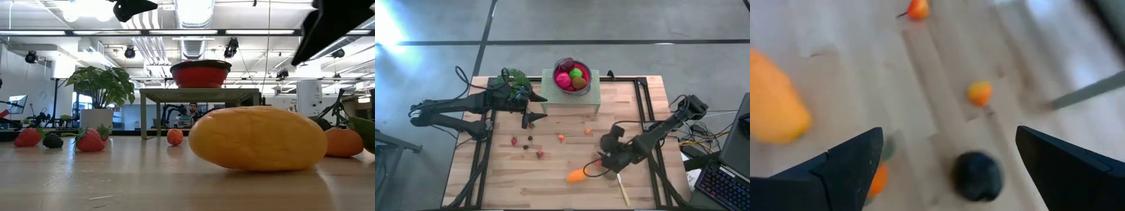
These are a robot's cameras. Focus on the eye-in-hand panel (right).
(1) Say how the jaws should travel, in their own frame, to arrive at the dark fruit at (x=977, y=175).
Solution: Right: 3.1 cm, down: 8.0 cm and forward: 6.0 cm.
